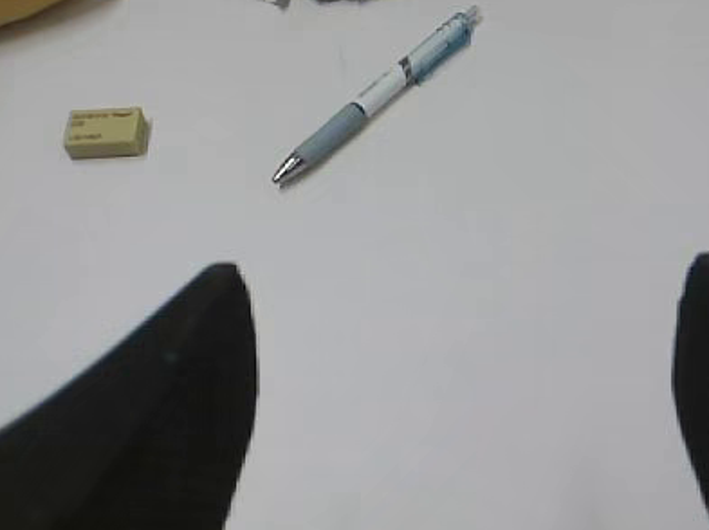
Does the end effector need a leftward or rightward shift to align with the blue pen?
Left
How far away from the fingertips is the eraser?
329 mm
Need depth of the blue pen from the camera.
424 mm
